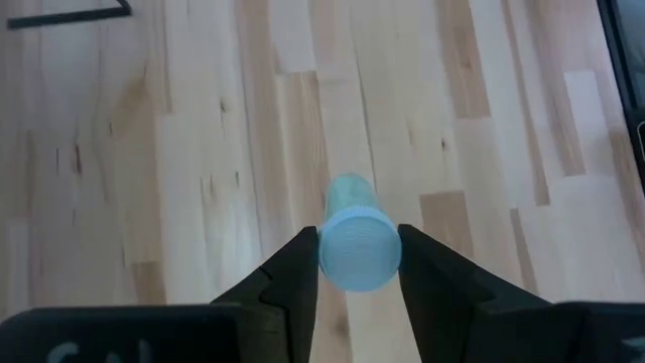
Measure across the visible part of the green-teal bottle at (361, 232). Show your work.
Actual size ≈ 2.4 cm
Endpoints: (318, 232), (397, 232)
Size in the image = 397 − 318 = 79 px
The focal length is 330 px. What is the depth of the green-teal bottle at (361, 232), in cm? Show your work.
Depth = focal length × actual size / size in the image = 330 × 2.4 / 79 = 10.0 cm
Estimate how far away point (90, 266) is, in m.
0.321
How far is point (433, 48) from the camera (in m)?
0.353
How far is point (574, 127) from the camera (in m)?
0.343
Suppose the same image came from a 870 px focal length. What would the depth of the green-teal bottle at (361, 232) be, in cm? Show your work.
Depth = focal length × actual size / size in the image = 870 × 2.4 / 79 = 26.4 cm
